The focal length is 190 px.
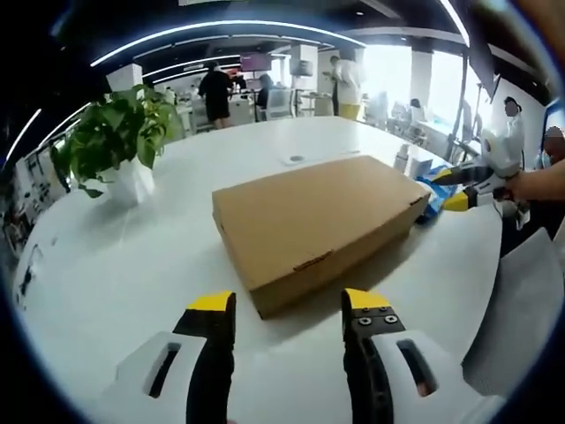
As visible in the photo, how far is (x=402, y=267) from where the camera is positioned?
23.9 cm

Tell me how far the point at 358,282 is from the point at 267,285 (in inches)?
5.83

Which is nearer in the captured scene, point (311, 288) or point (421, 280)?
point (311, 288)

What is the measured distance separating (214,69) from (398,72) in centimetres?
442.0

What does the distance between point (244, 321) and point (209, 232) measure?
6.66 inches

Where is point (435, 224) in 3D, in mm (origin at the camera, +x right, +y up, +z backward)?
(314, -31, -308)

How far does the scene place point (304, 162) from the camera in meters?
0.518

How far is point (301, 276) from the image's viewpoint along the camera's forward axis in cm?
15.5

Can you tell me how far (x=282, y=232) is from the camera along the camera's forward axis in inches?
6.95

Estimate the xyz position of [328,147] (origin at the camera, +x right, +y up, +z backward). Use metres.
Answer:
(0.140, 0.221, -0.624)

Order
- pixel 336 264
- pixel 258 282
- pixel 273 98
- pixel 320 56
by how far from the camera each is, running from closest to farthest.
pixel 258 282
pixel 336 264
pixel 273 98
pixel 320 56

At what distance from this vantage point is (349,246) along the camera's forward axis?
169mm

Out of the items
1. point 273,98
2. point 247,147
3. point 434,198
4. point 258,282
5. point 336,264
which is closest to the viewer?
point 258,282

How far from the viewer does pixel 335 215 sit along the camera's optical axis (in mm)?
196

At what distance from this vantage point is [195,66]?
3.992 meters

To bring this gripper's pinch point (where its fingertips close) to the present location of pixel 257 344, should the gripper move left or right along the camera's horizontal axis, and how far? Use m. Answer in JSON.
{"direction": "left", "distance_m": 0.033}

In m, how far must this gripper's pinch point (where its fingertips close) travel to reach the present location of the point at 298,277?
0.032

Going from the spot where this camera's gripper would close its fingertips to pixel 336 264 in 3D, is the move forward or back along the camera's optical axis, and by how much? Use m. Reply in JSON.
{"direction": "forward", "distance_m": 0.053}

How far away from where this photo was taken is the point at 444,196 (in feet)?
1.120

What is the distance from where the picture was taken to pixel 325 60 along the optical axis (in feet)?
14.036

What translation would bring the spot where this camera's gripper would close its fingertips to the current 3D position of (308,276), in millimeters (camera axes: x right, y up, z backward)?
(20, -9, -36)

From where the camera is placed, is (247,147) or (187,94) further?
(187,94)

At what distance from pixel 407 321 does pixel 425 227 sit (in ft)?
0.693

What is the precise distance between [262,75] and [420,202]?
3002 millimetres

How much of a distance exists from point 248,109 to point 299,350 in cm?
317.1

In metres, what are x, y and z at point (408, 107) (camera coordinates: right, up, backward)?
(2.295, 1.984, -2.642)

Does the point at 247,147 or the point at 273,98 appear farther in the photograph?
the point at 273,98
